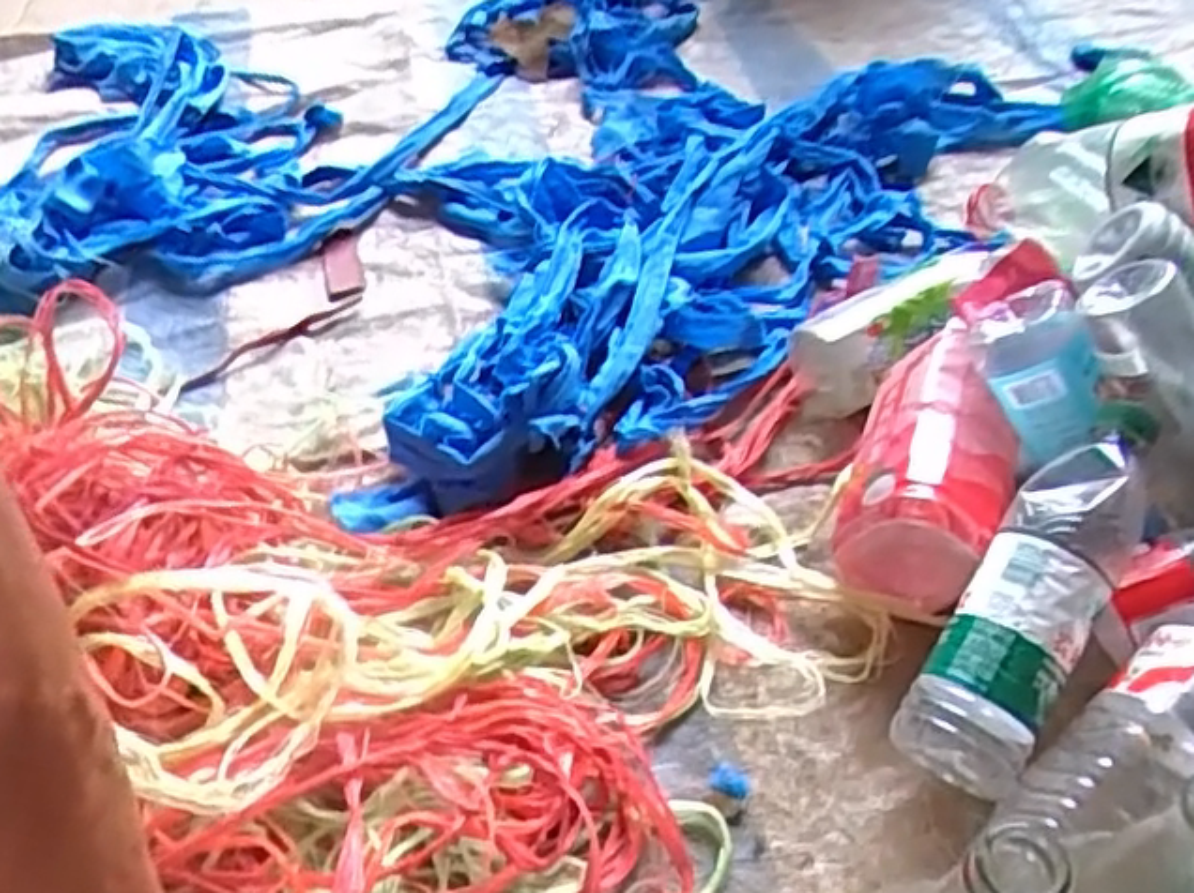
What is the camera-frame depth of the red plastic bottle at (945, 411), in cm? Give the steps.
Opposite edges: (1026, 240), (888, 611)
Physical size parallel to the image plane: about 24.6 cm
Size in pixels = sqrt((1026 - 888)^2 + (611 - 240)^2) = 396 px
Focal length: about 1080 px
Depth = focal length * physical size / size in pixels = 1080 * 24.6 / 396 = 67.1 cm
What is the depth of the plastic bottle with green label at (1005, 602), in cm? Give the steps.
Opposite edges: (1123, 447), (939, 780)
Physical size parallel to the image plane: about 20.1 cm
Size in pixels = sqrt((1123 - 939)^2 + (780 - 447)^2) = 380 px
Depth = focal length * physical size / size in pixels = 1080 * 20.1 / 380 = 57.1 cm
